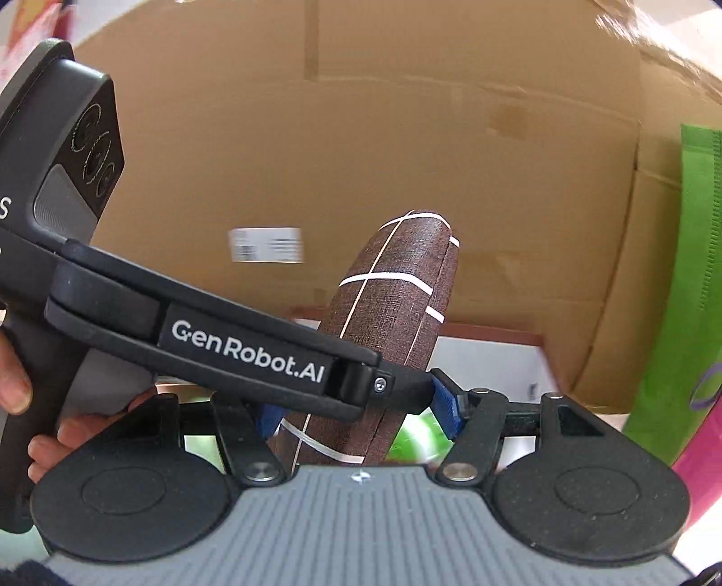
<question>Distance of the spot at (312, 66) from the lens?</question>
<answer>approx. 25.1 centimetres</answer>
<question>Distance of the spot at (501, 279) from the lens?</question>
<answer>approx. 32.6 centimetres</answer>
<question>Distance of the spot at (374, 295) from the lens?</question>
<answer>approx. 13.0 centimetres</answer>
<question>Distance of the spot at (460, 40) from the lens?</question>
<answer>approx. 22.2 centimetres</answer>
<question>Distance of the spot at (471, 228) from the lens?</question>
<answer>approx. 30.6 centimetres</answer>
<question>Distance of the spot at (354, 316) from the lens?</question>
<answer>approx. 12.9 centimetres</answer>
